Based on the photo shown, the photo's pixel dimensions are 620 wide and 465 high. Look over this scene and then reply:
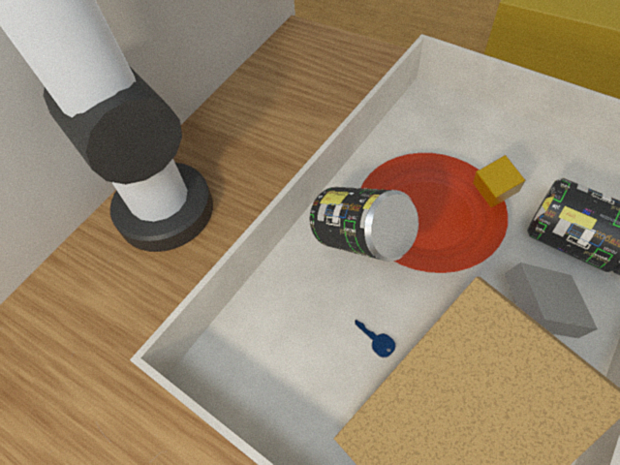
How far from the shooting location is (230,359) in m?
0.501

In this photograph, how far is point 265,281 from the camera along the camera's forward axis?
1.810 ft

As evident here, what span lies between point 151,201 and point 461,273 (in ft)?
1.253

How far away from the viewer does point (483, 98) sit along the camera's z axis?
2.278ft

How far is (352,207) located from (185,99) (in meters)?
0.378

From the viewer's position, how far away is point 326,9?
2.319 m

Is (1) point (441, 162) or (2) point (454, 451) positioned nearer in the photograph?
(2) point (454, 451)

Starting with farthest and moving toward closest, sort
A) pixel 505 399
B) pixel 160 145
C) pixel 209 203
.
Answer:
pixel 209 203 > pixel 160 145 > pixel 505 399

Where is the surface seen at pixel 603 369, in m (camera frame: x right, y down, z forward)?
(0.307, 0.144, 0.473)

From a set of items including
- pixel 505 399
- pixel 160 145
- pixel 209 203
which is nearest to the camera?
pixel 505 399

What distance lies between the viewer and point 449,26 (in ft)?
7.151

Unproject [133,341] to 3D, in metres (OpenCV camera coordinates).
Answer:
(-0.205, 0.126, 0.522)

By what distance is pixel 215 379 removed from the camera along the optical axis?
490mm

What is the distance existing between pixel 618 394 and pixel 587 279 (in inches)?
9.31

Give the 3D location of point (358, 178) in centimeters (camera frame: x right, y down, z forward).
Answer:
(6.8, -7.5, 63.1)

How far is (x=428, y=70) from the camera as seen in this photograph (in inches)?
28.19

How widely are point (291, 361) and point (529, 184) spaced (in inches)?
15.54

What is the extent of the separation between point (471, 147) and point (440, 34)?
5.754 feet

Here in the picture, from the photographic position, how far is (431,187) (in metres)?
0.610

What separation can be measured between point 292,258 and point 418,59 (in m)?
0.382

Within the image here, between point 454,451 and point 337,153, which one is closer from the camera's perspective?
point 454,451

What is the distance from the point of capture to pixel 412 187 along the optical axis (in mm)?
612
